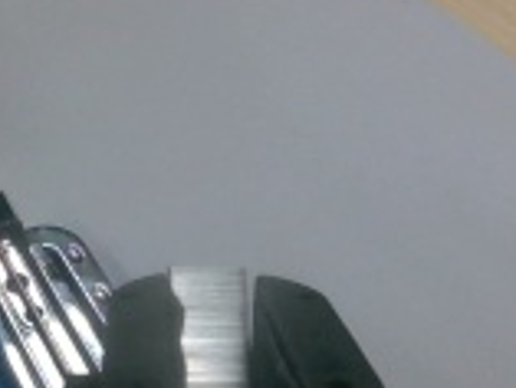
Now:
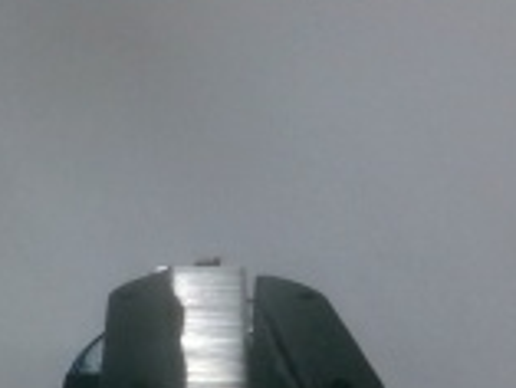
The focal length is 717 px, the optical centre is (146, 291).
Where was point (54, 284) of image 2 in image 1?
out of view
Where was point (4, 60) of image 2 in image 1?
out of view
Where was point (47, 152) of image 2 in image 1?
out of view
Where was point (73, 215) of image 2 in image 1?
out of view
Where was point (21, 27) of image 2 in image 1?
out of view
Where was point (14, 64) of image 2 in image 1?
out of view
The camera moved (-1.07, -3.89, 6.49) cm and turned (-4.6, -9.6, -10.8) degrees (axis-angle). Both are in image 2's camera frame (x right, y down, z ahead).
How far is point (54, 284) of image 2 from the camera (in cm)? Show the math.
In image 1: out of view, so can't triangulate
Depth ≈ 18.7 cm
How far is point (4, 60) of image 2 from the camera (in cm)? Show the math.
In image 1: out of view, so can't triangulate
Depth ≈ 23.4 cm
